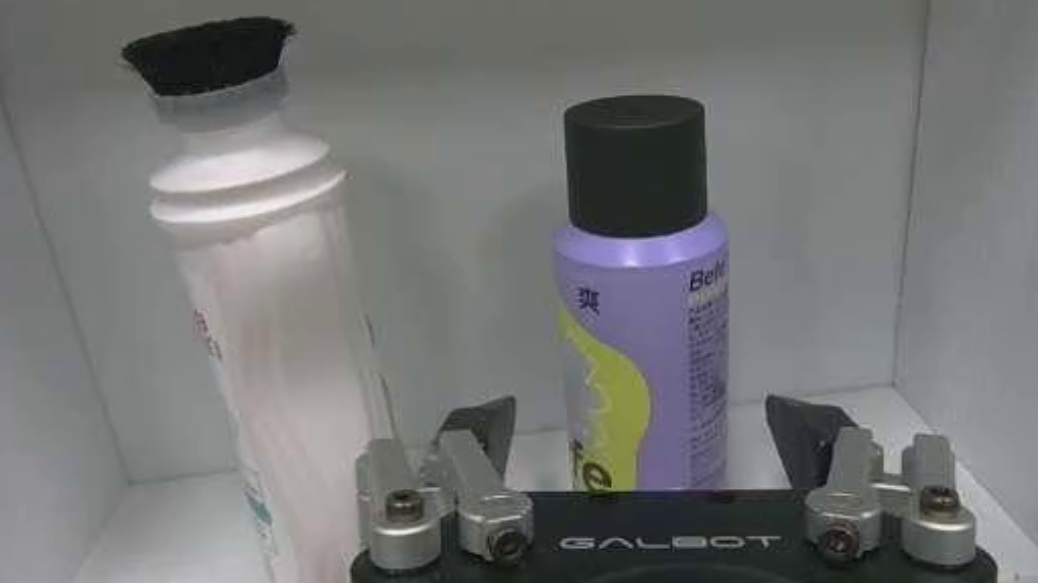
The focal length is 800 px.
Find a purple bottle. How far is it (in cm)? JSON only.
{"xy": [642, 263], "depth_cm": 18.8}
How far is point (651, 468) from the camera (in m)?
0.20
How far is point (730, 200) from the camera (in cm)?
26.0
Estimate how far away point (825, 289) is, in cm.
27.5
